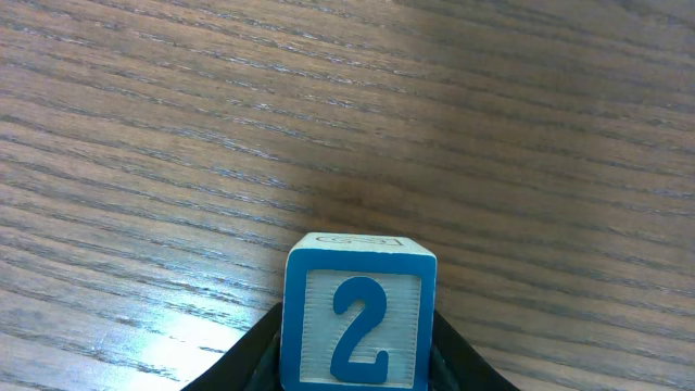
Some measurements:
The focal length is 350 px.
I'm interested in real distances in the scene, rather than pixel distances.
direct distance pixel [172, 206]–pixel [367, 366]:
7cm
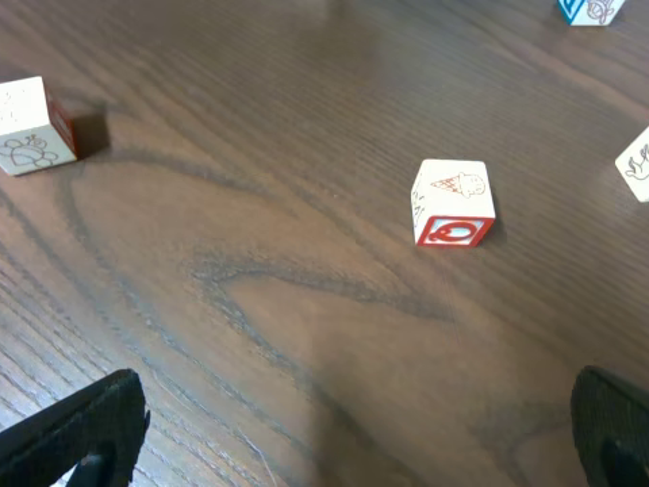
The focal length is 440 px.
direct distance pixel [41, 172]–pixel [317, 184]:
13cm
